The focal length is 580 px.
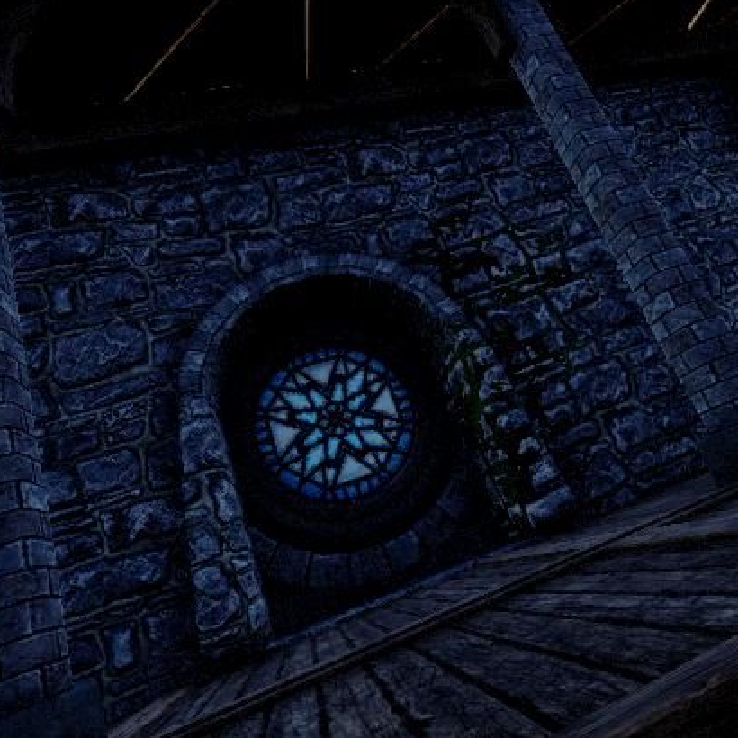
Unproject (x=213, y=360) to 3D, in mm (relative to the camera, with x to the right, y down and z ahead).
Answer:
(-1643, -108, 6396)

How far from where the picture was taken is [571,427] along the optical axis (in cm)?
660

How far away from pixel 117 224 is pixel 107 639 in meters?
4.39

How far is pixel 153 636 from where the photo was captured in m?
5.56

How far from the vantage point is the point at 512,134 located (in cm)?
808

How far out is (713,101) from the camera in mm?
8788

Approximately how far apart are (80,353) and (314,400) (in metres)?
2.70

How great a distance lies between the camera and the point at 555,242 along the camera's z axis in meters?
7.49

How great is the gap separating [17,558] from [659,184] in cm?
864

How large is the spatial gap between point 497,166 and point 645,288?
13.8ft

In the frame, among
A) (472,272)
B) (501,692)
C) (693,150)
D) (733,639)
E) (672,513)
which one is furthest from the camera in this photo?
(693,150)

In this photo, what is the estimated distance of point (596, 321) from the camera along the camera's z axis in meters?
7.13

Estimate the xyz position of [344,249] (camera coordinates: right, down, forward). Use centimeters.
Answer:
(-27, -150, 713)

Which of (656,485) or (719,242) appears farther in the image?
(719,242)

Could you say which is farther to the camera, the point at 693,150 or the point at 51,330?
the point at 693,150

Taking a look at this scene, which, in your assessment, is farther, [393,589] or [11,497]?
[393,589]

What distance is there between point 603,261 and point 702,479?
3.26m

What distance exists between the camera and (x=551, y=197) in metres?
7.75

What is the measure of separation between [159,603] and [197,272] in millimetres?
3486

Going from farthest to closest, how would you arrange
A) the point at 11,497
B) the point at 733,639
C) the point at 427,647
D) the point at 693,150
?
the point at 693,150
the point at 11,497
the point at 427,647
the point at 733,639

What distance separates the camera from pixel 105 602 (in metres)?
5.62

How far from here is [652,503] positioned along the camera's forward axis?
5092 millimetres

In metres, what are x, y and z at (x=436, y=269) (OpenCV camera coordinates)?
(0.88, -1.28, 7.16)
